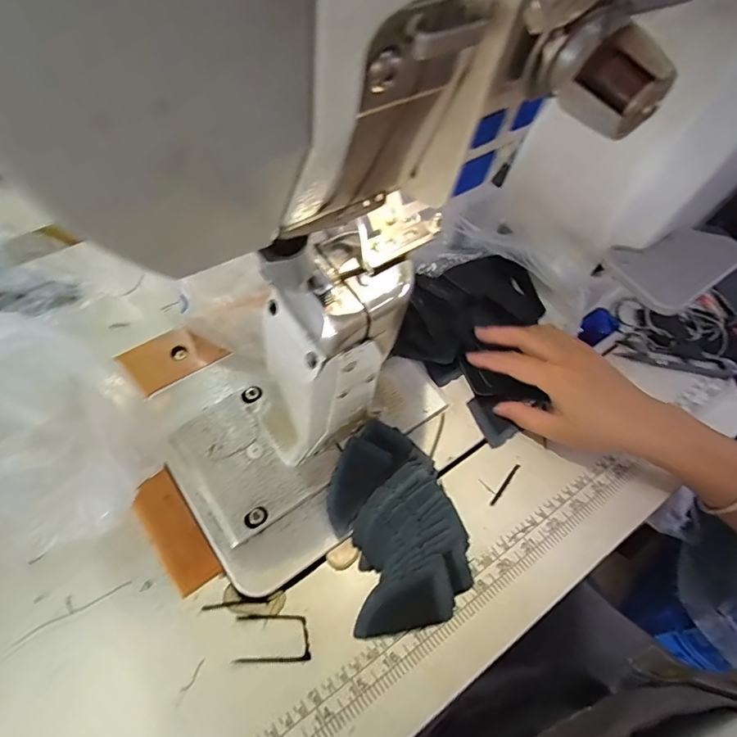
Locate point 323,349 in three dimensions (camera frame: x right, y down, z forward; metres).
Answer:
(-0.023, -0.010, 0.249)

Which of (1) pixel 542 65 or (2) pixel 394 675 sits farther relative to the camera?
(2) pixel 394 675

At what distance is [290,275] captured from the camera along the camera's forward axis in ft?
0.687

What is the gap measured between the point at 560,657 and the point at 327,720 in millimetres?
240

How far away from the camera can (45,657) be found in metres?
0.315

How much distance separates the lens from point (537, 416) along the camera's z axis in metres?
0.383

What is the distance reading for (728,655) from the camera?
637mm

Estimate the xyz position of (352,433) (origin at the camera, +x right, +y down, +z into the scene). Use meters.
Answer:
(-0.012, 0.050, 0.377)

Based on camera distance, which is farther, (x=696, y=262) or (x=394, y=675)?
(x=696, y=262)

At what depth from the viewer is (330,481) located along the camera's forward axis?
36.8 centimetres

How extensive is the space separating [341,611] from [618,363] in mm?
326

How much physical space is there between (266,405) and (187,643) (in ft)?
0.544

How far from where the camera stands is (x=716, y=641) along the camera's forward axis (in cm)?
64.3

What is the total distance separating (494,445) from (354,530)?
0.442 feet

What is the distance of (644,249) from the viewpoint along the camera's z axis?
399 millimetres

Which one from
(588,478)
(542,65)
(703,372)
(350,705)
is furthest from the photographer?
(703,372)

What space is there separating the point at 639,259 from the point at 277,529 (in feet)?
1.162

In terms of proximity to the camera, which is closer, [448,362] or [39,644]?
[39,644]

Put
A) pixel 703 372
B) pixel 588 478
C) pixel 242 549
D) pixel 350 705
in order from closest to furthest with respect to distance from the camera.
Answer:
pixel 350 705 → pixel 242 549 → pixel 588 478 → pixel 703 372

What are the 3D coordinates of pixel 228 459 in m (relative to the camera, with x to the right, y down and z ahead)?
(-0.103, 0.067, 0.364)

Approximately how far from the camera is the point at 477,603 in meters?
0.339

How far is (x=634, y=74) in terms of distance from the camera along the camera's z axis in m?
0.117

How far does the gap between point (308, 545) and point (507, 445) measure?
17.7cm
